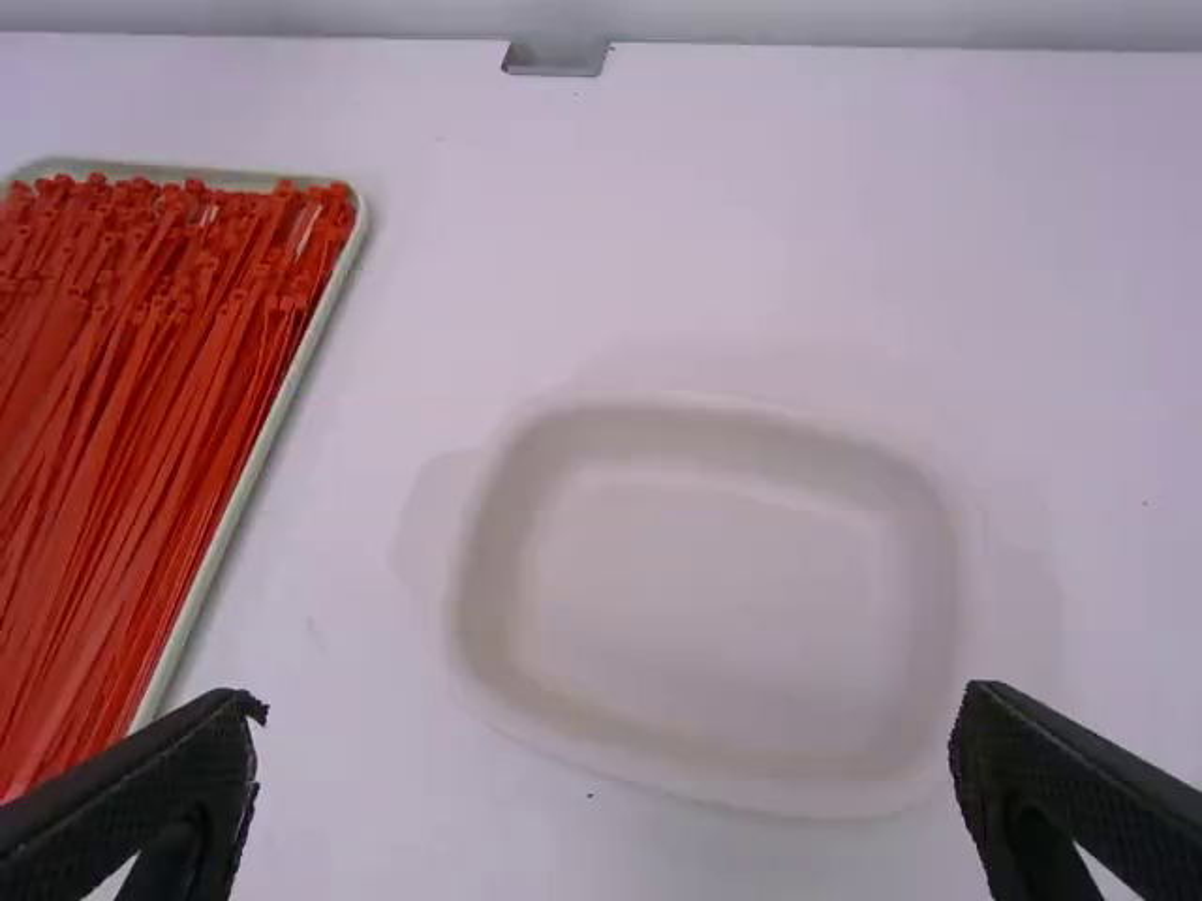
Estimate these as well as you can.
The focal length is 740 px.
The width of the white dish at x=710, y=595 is 18.3 cm.
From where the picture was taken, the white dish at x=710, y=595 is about 30.1 cm away.
